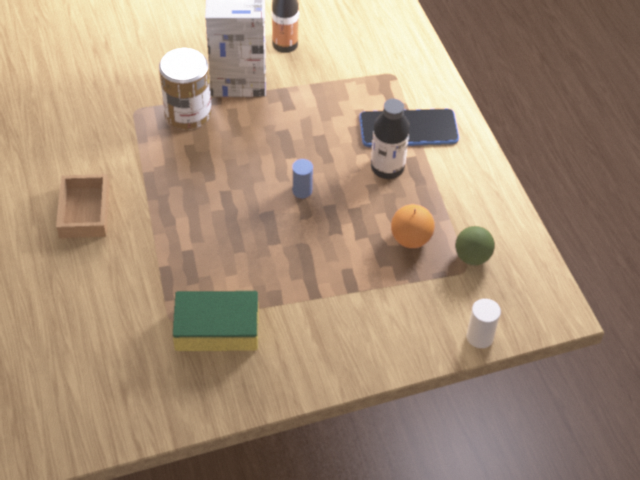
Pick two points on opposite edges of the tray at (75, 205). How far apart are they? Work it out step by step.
Real span: about 7.2 cm
Edges: (58, 204), (107, 207)
Span in the image = sqrt((107 - 58)^2 + (207 - 204)^2) = 49 px
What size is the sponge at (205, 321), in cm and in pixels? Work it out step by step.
Real span: about 11.2 cm
Edges: (173, 321), (257, 321)
Span in the image = 257 - 173 = 84 px
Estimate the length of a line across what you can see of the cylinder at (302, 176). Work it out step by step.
Real span: about 5.9 cm
Edges: (302, 159), (302, 197)
Span in the image = 197 - 159 = 38 px
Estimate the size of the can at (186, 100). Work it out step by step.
Real span: about 12.6 cm
Edges: (181, 49), (189, 129)
Span in the image = sqrt((189 - 181)^2 + (129 - 49)^2) = 80 px
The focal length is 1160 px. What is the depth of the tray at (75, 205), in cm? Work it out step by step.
Distance from the camera = focal length * real span / span in the image = 1160 * 7.2 / 49 = 170.4 cm
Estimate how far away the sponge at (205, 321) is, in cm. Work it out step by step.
Distance from the camera = focal length * real span / span in the image = 1160 * 11.2 / 84 = 154.7 cm
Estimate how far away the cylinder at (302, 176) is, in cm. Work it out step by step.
Distance from the camera = focal length * real span / span in the image = 1160 * 5.9 / 38 = 180.1 cm
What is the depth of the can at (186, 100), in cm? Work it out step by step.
Distance from the camera = focal length * real span / span in the image = 1160 * 12.6 / 80 = 182.7 cm
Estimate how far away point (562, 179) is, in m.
2.585
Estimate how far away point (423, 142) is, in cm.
181.1
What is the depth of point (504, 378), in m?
2.266
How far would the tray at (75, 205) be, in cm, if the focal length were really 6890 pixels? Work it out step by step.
Distance from the camera = focal length * real span / span in the image = 6890 * 7.2 / 49 = 1012.4 cm
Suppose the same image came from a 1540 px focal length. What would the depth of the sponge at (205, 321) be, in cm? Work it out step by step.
Distance from the camera = focal length * real span / span in the image = 1540 * 11.2 / 84 = 205.3 cm
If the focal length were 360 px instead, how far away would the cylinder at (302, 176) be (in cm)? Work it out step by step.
Distance from the camera = focal length * real span / span in the image = 360 * 5.9 / 38 = 55.9 cm
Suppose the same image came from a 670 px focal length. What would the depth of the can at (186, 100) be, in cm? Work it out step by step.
Distance from the camera = focal length * real span / span in the image = 670 * 12.6 / 80 = 105.5 cm
